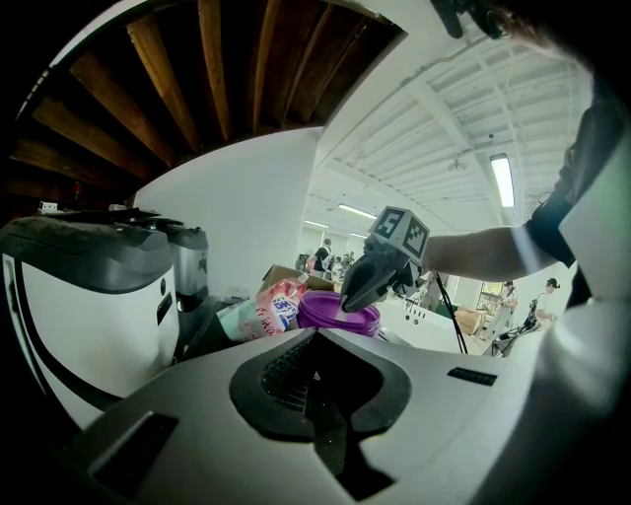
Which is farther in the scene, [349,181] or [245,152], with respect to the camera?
[349,181]

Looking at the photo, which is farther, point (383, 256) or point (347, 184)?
point (347, 184)

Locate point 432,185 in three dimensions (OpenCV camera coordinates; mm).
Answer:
(2057, -1196, 2060)

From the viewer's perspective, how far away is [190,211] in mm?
1097

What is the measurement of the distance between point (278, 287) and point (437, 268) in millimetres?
379

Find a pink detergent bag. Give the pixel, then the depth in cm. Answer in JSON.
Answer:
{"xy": [264, 311], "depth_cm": 34.7}

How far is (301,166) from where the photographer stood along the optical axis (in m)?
1.453

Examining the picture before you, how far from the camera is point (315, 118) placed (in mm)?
1296

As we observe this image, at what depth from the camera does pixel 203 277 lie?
3.171 feet

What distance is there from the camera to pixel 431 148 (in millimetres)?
1311

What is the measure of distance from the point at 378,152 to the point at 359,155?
0.287 metres

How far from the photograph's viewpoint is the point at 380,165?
2043 mm

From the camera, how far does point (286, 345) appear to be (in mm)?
82

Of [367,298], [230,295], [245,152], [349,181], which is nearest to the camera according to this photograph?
[367,298]

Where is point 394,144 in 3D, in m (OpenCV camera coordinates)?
(1.025, -1.401, 1.503)

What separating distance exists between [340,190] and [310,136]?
1.845 m

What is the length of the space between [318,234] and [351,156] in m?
3.390

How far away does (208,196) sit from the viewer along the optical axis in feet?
3.745
